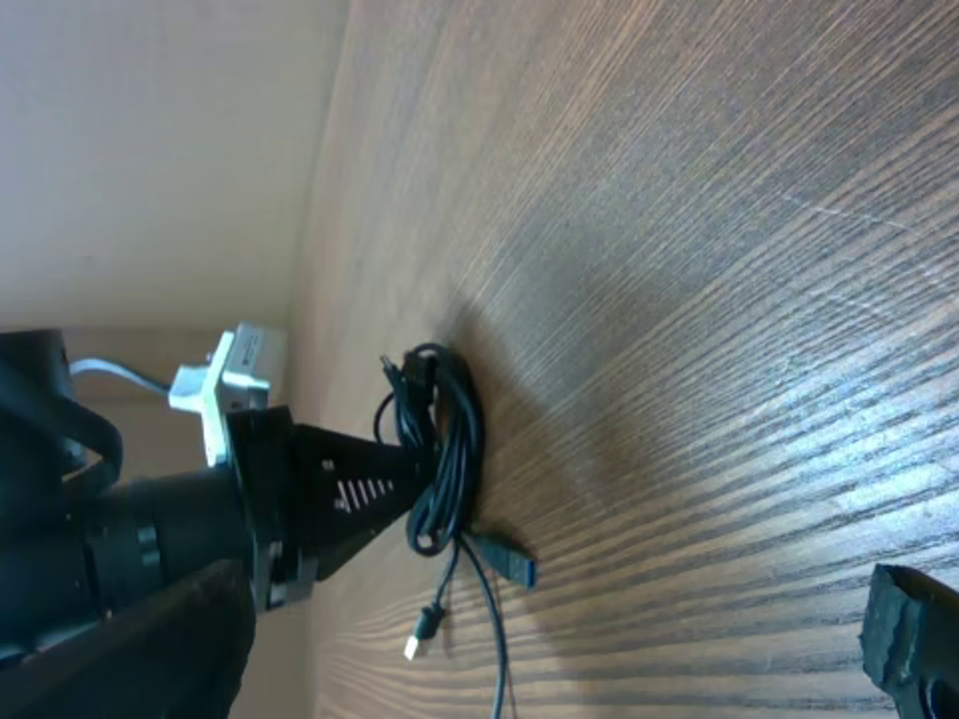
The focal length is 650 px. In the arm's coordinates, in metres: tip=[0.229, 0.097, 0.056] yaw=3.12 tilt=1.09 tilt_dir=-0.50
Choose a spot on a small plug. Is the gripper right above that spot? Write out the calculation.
Small plug: pixel (430, 616)
Spot straight below the gripper: (870, 531)
Error right in the picture ≈ -0.274 m
Error up in the picture ≈ -0.114 m
Picture right, in the arm's axes = (cos(yaw), sin(yaw)) = (cos(3.12), sin(3.12)) = (-1.000, 0.022)
Picture up, in the arm's axes = (-sin(yaw), cos(yaw)) = (-0.022, -1.000)
Move = error right * picture right + error up * picture up = -0.274 * (-1.000, 0.022) + (-0.114) * (-0.022, -1.000) = (0.277, 0.108) m
New position = tip + move = (0.229, 0.097) + (0.277, 0.108) = (0.506, 0.205) m
Distance to move = sqrt(0.277^2 + 0.108^2) = 0.297 m
Lined up (within 0.02 m)? 0.297 >= 0.02, so no
